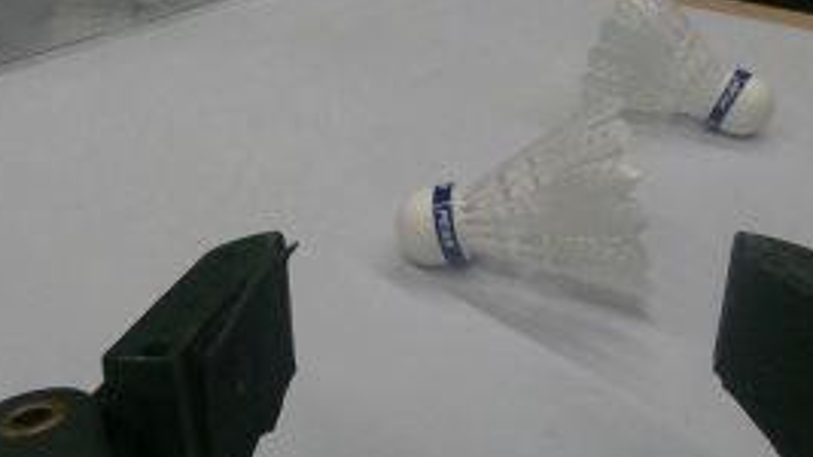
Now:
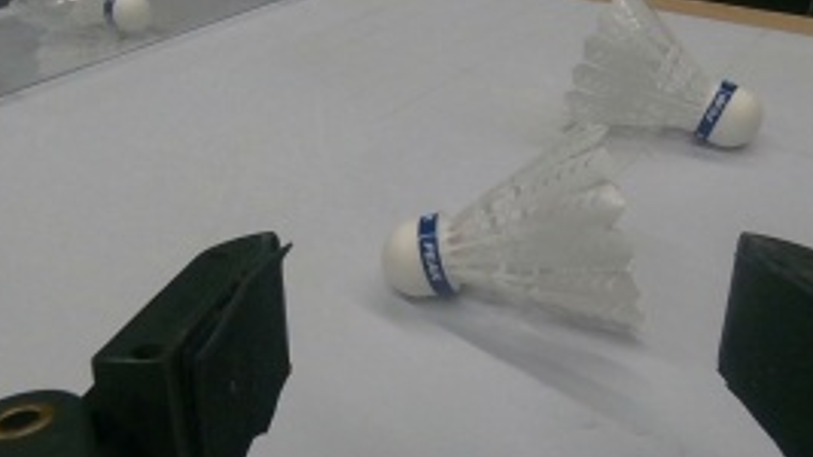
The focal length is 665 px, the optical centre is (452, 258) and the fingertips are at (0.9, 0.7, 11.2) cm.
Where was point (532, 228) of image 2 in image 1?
[546, 198]
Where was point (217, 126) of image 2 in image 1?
[231, 97]
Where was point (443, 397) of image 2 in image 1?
[452, 362]
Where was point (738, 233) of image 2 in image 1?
[737, 229]
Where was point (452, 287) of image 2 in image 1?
[464, 256]
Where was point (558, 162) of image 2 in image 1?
[575, 133]
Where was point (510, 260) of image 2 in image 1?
[522, 231]
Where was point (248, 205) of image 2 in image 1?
[262, 174]
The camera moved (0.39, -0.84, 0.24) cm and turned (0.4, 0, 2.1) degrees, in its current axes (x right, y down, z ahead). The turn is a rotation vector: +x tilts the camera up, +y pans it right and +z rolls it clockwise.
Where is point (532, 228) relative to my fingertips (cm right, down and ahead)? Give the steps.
In image 1: (546, 198)
Lens distortion: small
With the camera's turn undone = (546, 198) rotated by (-0.4, 0, -2.1) degrees = (544, 199)
Parallax in y = 199 - 228 = -29 px
Pixels from centre = 199 - 258 = -59 px
Depth = (focal length * move down - pixels from centre * move ahead) / parallax = (665 * (-0.84) - (-59) * 0.24) / (-29) = (-558.6 - (-14.16)) / (-29) = -544.44 / (-29) = 18.8 cm
Right of the camera = (x - centre x) * depth / focal length = (532 - 452) * 18.8 / 665 = 2.3 cm
Down from the camera = (y - centre y) * depth / focal length = (228 - 258) * 18.8 / 665 = -0.8 cm
Offset = (right, down, depth) - fingertips = (2.3, -0.8, 18.8) - (0.9, 0.7, 11.2) = (1.4, -1.5, 7.6) cm
Would closing now pinch that exact spot? no
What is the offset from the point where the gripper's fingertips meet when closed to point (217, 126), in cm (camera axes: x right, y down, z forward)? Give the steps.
In image 1: (231, 97)
Lens distortion: small
With the camera's turn undone = (231, 97) rotated by (-0.4, 0, -2.1) degrees = (226, 110)
Parallax in y = 110 - 126 = -16 px
Pixels from centre = 110 - 258 = -148 px
Depth = (focal length * move down - pixels from centre * move ahead) / parallax = (665 * (-0.84) - (-148) * 0.24) / (-16) = (-558.6 - (-35.52)) / (-16) = -523.08 / (-16) = 32.7 cm
Right of the camera = (x - centre x) * depth / focal length = (217 - 452) * 32.7 / 665 = -11.6 cm
Down from the camera = (y - centre y) * depth / focal length = (126 - 258) * 32.7 / 665 = -6.5 cm
Offset = (right, down, depth) - fingertips = (-11.6, -6.5, 32.7) - (0.9, 0.7, 11.2) = (-12.5, -7.2, 21.5) cm
Would closing now pinch that exact spot? no
